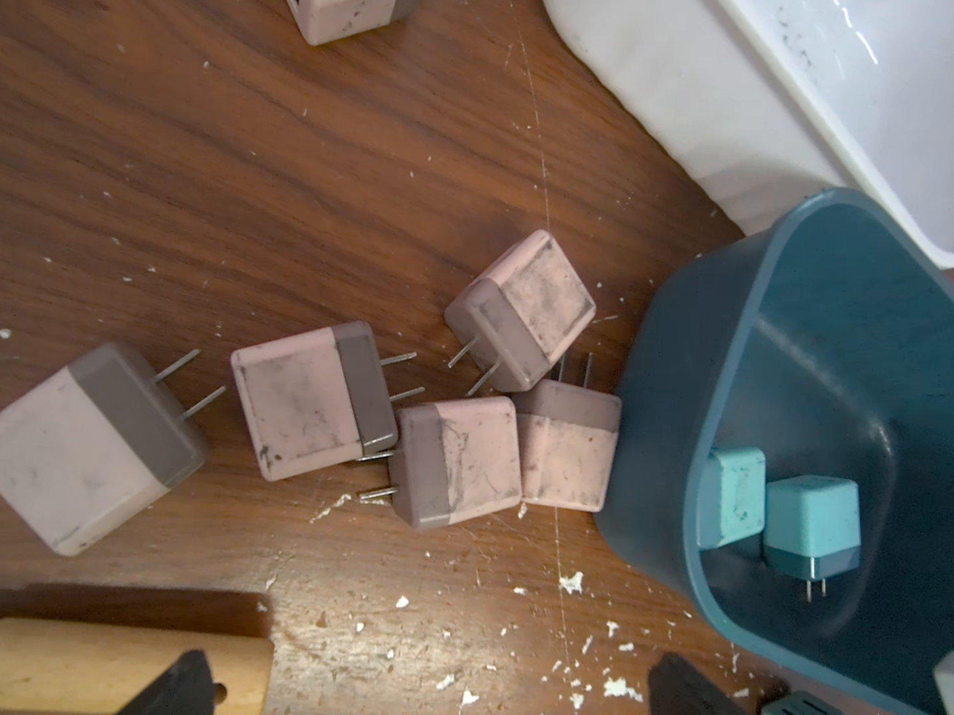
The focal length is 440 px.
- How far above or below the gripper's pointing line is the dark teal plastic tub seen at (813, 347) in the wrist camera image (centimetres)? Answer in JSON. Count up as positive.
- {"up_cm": 0.3}
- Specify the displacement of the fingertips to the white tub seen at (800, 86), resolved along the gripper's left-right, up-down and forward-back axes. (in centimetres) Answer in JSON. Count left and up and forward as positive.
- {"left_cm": -12.7, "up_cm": 10.9, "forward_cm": 11.7}
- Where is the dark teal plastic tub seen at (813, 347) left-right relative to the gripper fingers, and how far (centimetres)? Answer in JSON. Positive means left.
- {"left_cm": -21.2}
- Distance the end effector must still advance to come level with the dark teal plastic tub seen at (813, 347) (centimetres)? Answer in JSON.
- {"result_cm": 16.5}
